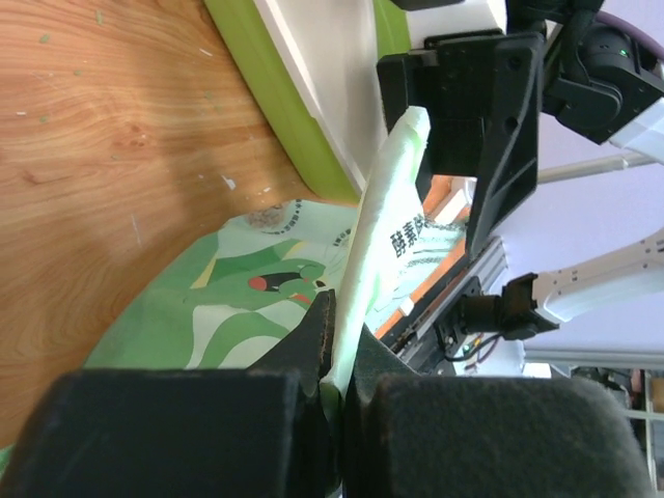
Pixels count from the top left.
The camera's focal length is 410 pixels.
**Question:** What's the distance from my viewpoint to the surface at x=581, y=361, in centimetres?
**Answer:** 89.4 centimetres

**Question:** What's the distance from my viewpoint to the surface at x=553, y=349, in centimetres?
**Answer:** 93.4 centimetres

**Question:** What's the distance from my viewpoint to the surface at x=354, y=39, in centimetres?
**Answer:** 29.5 centimetres

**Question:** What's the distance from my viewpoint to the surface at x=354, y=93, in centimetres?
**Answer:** 31.8 centimetres

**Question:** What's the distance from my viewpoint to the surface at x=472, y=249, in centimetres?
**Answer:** 24.8 centimetres

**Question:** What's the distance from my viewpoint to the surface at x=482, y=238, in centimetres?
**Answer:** 25.4 centimetres

